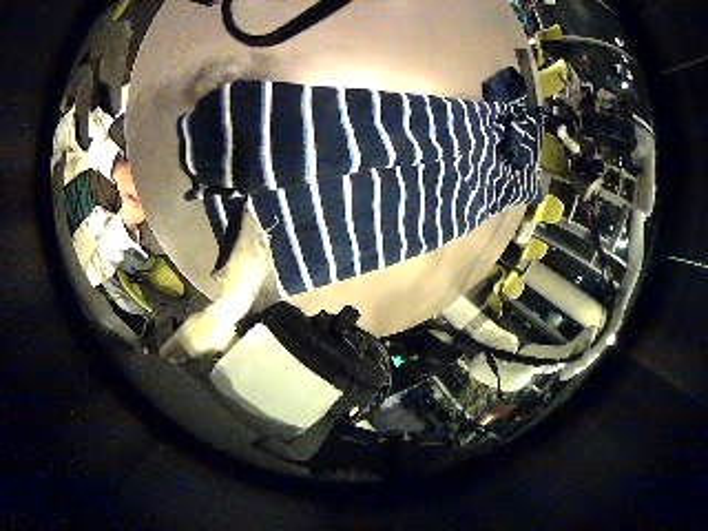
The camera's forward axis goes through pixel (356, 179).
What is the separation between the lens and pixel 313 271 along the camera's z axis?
151 mm

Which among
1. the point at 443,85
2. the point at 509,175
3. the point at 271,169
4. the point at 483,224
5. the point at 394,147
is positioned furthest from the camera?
the point at 483,224

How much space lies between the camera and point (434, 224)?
196mm

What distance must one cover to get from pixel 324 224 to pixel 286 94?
0.111 metres

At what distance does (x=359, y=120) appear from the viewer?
0.125 meters

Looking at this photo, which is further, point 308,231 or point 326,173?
point 308,231

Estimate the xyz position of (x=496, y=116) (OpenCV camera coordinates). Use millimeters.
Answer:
(206, -93, 190)

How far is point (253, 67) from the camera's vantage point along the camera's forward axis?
10.1 centimetres

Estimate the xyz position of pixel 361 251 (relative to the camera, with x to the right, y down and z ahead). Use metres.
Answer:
(0.005, 0.076, 0.169)

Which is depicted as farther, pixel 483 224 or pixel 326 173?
pixel 483 224

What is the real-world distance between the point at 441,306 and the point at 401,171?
1.304 feet

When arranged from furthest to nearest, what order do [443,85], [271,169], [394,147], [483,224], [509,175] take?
[483,224], [509,175], [443,85], [394,147], [271,169]

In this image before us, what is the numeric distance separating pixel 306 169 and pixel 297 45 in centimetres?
10.3

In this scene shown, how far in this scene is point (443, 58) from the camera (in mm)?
155

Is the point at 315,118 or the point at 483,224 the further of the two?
the point at 483,224

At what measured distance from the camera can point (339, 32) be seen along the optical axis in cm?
11.5

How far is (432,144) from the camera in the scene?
0.148 metres

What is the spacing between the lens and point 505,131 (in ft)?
0.602

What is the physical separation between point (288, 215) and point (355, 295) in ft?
0.494

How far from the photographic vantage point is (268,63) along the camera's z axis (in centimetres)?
10.5

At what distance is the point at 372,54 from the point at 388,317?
0.387 m

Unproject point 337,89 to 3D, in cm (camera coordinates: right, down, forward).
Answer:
(-1.5, -6.8, 11.8)

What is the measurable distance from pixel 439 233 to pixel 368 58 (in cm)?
21.5
